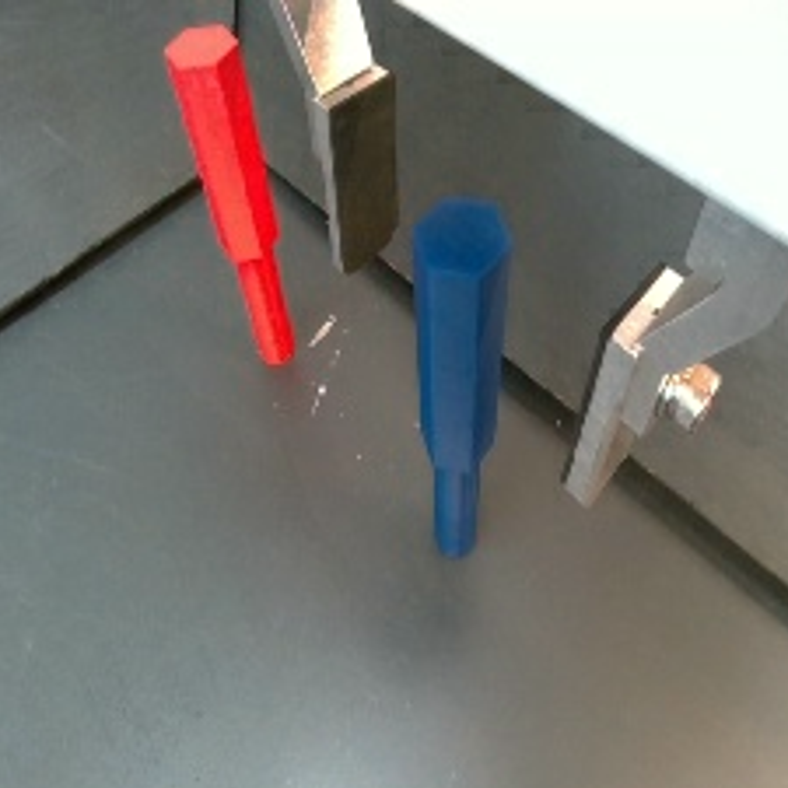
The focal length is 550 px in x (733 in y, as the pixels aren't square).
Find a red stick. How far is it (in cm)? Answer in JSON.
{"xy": [204, 71], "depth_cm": 16.5}
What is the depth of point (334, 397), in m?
0.234
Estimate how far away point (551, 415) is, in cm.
22.7
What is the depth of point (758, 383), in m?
0.184
